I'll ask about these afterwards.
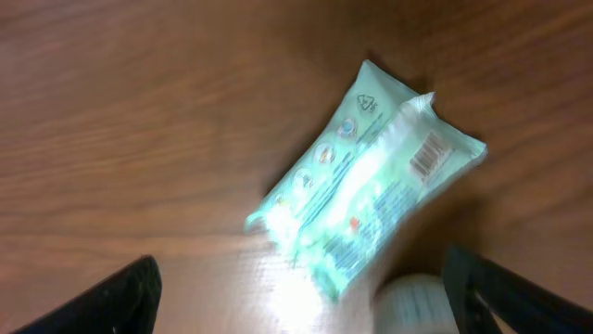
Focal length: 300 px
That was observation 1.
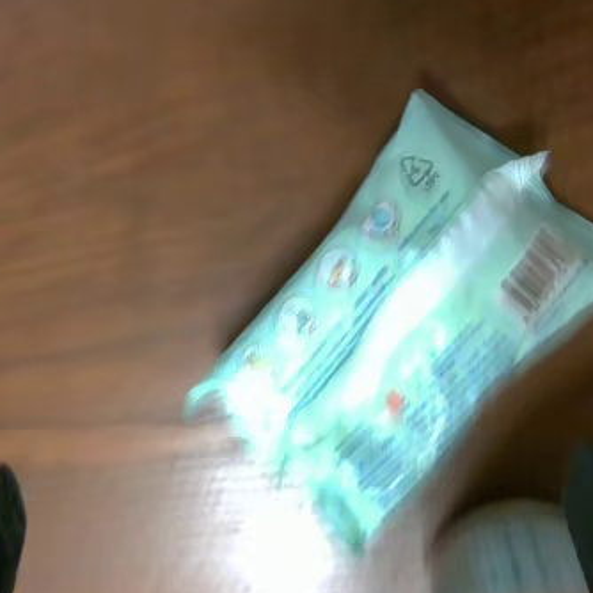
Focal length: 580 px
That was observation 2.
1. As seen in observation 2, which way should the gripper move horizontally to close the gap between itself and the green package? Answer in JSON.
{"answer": "right"}
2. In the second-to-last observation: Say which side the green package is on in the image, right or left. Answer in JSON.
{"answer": "right"}
